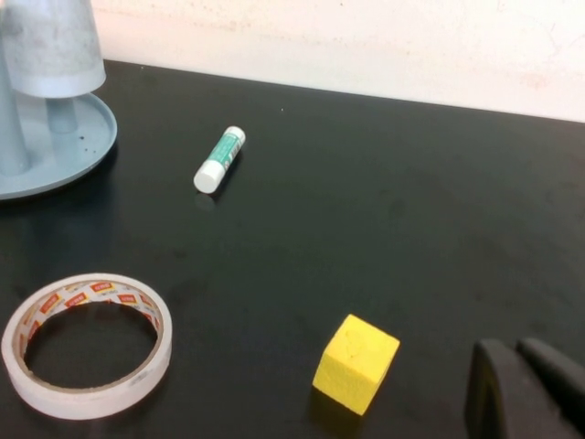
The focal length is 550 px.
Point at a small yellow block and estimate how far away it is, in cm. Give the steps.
Position in the image: (358, 356)
Endpoints: (334, 400), (374, 327)
Apparent span = √((374 - 334)² + (400 - 327)²) = 83 px
Actual span ≈ 5.2 cm
Depth = focal length · actual span / apparent span = 550 · 5.2 / 83 = 34.5 cm
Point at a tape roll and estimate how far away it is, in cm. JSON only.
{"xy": [106, 400], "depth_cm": 31.3}
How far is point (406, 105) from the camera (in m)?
0.675
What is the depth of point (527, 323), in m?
0.435
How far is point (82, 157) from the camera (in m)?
0.492
